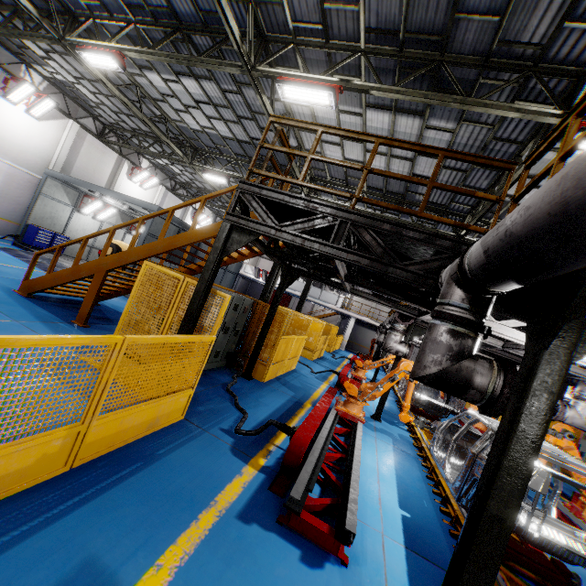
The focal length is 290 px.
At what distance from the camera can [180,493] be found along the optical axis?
3383mm

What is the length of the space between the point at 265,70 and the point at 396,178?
5917 millimetres

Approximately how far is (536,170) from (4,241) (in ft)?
79.3

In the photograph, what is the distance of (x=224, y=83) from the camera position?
10828mm

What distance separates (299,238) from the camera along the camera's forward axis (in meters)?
4.69

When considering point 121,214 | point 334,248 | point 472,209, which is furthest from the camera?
point 121,214

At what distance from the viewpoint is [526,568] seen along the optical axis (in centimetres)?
417

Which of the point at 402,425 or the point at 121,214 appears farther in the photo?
the point at 121,214

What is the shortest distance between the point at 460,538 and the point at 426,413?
11.2m

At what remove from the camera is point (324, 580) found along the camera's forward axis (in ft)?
9.78

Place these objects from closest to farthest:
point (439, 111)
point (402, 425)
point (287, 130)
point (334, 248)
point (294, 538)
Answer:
point (294, 538) < point (334, 248) < point (439, 111) < point (402, 425) < point (287, 130)

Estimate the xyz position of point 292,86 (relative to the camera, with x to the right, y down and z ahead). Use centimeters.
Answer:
(-1, -523, 743)

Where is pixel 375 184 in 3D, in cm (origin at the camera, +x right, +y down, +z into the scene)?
(388, -508, 1371)

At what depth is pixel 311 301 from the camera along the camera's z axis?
36.7m

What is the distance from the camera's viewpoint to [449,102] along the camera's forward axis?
6570mm

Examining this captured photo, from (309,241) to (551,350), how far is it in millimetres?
3289

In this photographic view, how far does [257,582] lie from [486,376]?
2.85m

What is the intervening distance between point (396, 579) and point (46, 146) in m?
23.9

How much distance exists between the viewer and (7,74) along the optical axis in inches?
576

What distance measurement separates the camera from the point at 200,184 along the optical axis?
24.8 metres

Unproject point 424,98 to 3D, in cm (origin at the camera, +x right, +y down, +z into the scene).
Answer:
(301, -446, 672)

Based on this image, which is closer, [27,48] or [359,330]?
[27,48]

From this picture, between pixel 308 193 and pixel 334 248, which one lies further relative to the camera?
pixel 308 193
